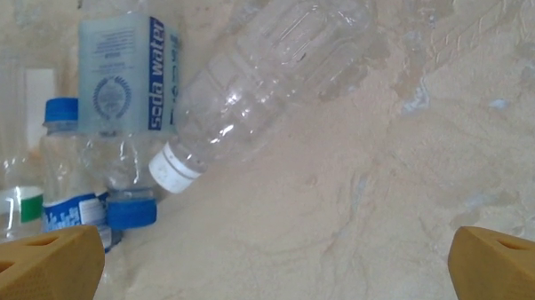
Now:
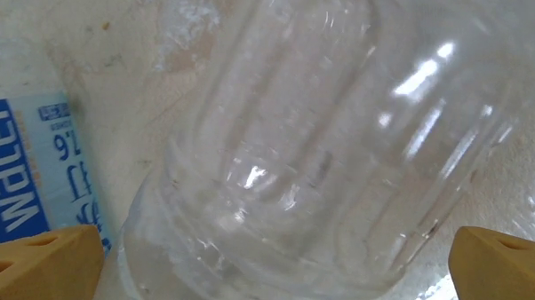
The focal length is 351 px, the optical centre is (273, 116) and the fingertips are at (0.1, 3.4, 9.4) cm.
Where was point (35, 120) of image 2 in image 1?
[169, 39]
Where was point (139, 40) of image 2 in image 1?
[221, 17]
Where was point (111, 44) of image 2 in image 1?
[206, 17]
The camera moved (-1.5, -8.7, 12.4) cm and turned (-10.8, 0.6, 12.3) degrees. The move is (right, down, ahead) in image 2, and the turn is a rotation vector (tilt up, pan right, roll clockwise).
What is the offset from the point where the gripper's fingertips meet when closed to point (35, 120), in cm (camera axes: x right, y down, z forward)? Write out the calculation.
In image 1: (169, 39)
Lens distortion: small
With the camera's turn undone = (169, 39) rotated by (10.8, -0.6, -12.3) degrees = (137, -8)
Disparity in y = -8 - 120 = -128 px
Pixels from centre = -8 - 116 = -124 px
Depth = (focal length · move down - pixels from centre · move ahead) / disparity = (351 · (-8.7) - (-124) · 12.4) / (-128) = (-3053.7 - (-1537.6)) / (-128) = -1516.1 / (-128) = 11.8 cm
Right of the camera = (x - centre x) · depth / focal length = (35 - 273) · 11.8 / 351 = -8.0 cm
Down from the camera = (y - centre y) · depth / focal length = (120 - 116) · 11.8 / 351 = 0.1 cm
From the fingertips = (right, down, depth) - fingertips = (-8.0, 0.1, 11.8) - (0.1, 3.4, 9.4) = (-8.1, -3.3, 2.4) cm
Is that point where the fingertips would close? no
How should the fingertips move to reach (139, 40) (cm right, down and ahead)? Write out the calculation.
In image 1: (221, 17)
Lens distortion: small
With the camera's turn undone = (221, 17) rotated by (10.8, -0.6, -12.3) degrees = (185, -44)
Disparity in y = -44 - 40 = -84 px
Pixels from centre = -44 - 116 = -160 px
Depth = (focal length · move down - pixels from centre · move ahead) / disparity = (351 · (-8.7) - (-160) · 12.4) / (-84) = (-3053.7 - (-1984)) / (-84) = -1069.7 / (-84) = 12.7 cm
Right of the camera = (x - centre x) · depth / focal length = (139 - 273) · 12.7 / 351 = -4.8 cm
Down from the camera = (y - centre y) · depth / focal length = (40 - 116) · 12.7 / 351 = -2.7 cm
From the fingertips = (right, down, depth) - fingertips = (-4.8, -2.7, 12.7) - (0.1, 3.4, 9.4) = (-4.9, -6.1, 3.3) cm
Is that point where the fingertips would close? no
